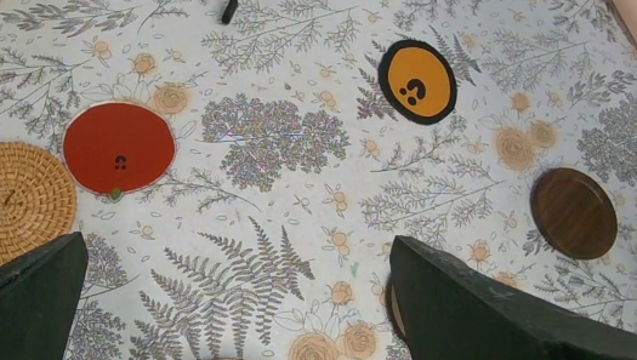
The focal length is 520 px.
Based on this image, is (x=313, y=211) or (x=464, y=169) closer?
(x=313, y=211)

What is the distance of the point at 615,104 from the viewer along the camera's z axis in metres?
0.61

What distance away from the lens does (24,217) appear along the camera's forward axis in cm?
35.2

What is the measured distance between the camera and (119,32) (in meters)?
0.43

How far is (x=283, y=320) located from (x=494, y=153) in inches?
10.53

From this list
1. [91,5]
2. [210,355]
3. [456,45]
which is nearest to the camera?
[210,355]

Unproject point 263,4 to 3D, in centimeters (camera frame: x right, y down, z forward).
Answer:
(-5.3, -16.7, 49.2)

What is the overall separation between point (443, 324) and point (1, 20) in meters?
0.43

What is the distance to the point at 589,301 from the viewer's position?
0.51 metres

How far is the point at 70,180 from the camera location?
0.37 meters

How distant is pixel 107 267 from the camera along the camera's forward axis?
1.197 ft

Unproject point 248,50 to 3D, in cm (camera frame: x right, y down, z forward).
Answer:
(-6.5, -11.8, 46.9)

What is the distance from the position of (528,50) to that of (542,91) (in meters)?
0.05

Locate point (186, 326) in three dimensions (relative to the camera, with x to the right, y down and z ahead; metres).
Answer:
(-0.097, 0.108, 0.372)

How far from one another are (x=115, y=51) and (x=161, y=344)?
0.798 feet

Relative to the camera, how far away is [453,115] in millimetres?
525

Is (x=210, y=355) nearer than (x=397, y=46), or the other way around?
(x=210, y=355)

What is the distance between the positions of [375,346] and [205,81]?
0.851 feet

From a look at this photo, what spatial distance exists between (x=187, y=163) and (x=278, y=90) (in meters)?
0.11

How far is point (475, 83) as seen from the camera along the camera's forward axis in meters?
0.55

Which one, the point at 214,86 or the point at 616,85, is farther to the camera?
the point at 616,85

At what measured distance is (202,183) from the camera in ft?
1.35

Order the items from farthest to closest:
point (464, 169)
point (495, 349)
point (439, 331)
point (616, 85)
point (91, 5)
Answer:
point (616, 85)
point (464, 169)
point (91, 5)
point (439, 331)
point (495, 349)
